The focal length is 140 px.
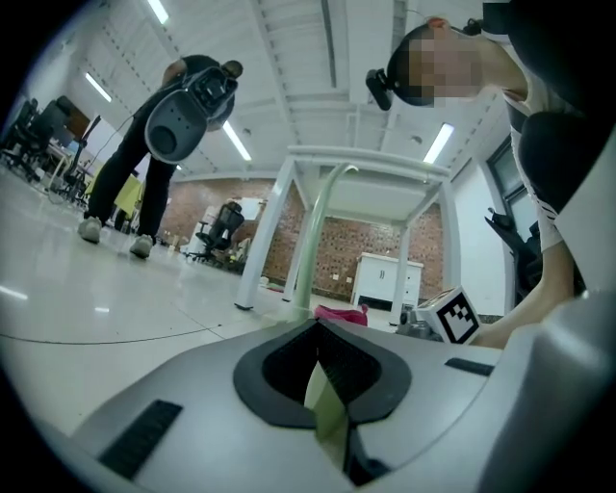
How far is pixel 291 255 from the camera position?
2830 millimetres

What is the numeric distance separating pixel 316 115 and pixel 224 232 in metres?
2.645

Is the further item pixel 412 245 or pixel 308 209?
pixel 412 245

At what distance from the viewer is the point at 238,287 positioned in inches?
37.14

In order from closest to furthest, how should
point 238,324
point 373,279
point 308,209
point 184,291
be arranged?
point 238,324 → point 184,291 → point 308,209 → point 373,279

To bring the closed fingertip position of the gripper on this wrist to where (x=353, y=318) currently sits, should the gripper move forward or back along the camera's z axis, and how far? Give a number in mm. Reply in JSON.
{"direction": "forward", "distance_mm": 91}

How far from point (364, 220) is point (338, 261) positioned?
168.3 centimetres

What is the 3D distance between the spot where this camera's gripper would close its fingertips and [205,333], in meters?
0.288

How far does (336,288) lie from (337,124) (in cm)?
303.0

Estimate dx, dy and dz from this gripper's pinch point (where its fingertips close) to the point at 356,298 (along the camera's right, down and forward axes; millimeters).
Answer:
(619, 695, 1943)

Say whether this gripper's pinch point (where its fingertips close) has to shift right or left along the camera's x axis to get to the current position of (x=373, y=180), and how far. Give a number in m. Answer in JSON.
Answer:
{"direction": "right", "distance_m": 0.268}

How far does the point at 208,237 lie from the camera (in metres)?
2.034

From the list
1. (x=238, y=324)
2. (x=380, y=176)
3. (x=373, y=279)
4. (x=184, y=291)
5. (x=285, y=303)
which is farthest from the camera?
(x=373, y=279)

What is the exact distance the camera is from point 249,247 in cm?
240.2

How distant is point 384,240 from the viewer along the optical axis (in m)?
2.700

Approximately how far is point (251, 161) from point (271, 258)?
9.435 feet

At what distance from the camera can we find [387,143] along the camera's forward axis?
2.166 metres

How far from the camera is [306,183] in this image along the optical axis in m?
0.861

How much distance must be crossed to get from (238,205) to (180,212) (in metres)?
3.350

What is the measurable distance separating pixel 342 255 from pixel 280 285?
4.243 feet

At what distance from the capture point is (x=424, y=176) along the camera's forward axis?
52.7cm

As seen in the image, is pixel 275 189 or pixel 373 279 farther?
pixel 373 279

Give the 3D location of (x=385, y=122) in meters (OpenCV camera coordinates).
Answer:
(1.237, -2.172, 1.923)

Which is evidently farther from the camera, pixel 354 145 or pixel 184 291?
pixel 354 145

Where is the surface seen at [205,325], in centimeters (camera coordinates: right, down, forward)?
(-24.6, 17.8, 26.2)

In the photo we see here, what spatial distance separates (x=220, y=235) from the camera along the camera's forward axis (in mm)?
2145

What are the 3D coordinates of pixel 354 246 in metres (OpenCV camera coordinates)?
(0.773, -0.011, 2.729)
